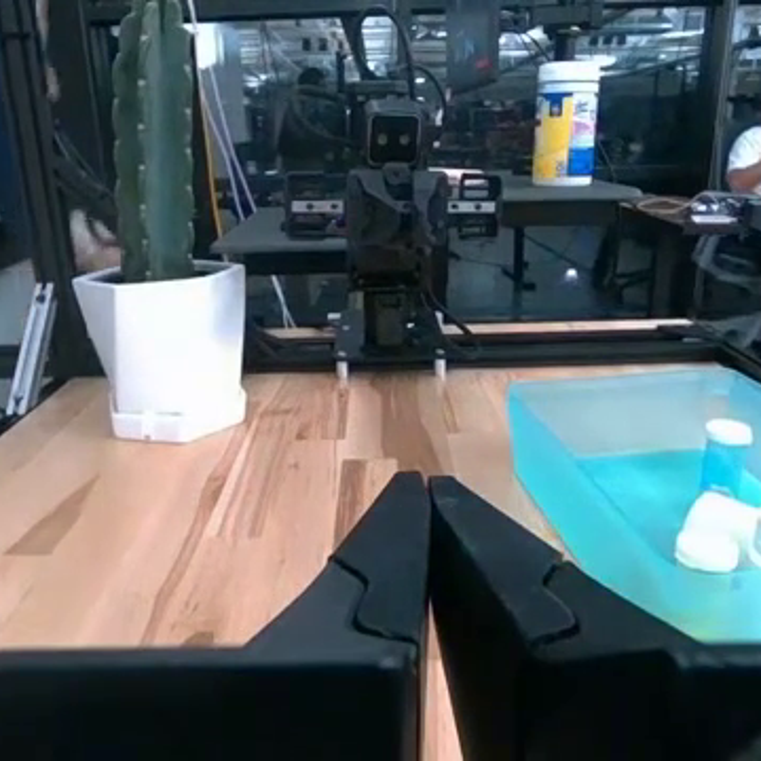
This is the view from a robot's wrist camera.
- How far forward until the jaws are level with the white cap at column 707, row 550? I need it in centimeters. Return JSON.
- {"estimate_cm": 17.6}
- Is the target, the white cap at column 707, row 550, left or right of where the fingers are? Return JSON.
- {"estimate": "right"}
